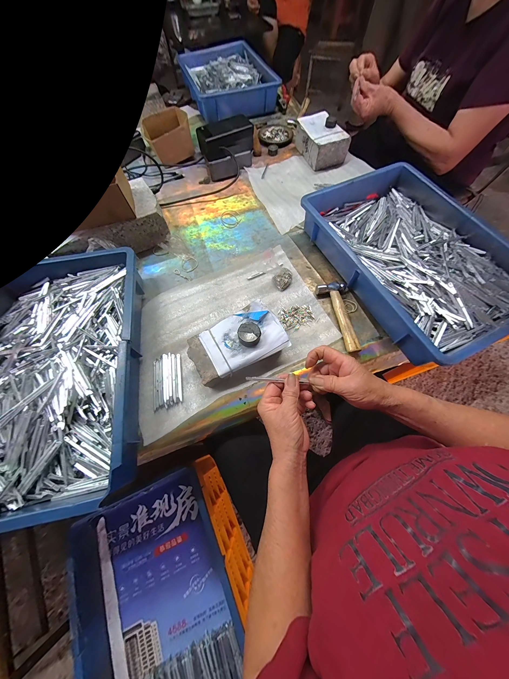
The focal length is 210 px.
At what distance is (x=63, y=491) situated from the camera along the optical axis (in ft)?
0.972

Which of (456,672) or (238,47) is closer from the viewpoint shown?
(456,672)

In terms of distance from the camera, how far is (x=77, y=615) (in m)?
0.401

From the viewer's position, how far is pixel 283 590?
21.5 cm

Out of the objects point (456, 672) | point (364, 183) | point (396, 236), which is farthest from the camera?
point (364, 183)

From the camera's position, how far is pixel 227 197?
585 millimetres

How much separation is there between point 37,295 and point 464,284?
2.646 feet

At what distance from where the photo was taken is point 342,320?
41.7 cm

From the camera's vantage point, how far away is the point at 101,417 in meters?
0.351

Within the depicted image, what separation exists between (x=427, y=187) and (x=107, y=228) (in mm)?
692

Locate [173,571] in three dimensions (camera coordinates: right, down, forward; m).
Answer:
(-0.179, 0.513, 0.474)

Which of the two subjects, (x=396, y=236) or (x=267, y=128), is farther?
(x=267, y=128)

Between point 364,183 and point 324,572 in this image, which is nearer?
point 324,572

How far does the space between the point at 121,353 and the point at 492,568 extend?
42.8 centimetres

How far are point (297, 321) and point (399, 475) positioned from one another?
11.22 inches

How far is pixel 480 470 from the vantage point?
0.629 ft

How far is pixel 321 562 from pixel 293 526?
0.038 metres

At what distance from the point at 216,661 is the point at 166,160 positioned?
1.176 meters

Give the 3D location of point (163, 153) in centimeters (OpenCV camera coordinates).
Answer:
(-25.9, -52.7, 60.8)

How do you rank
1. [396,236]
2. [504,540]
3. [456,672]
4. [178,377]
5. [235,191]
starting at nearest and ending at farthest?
[456,672] < [504,540] < [178,377] < [396,236] < [235,191]

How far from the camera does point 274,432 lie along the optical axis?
27.4 cm

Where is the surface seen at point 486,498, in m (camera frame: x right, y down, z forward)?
(0.188, 0.129, 0.173)

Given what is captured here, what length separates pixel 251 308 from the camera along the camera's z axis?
0.395 metres
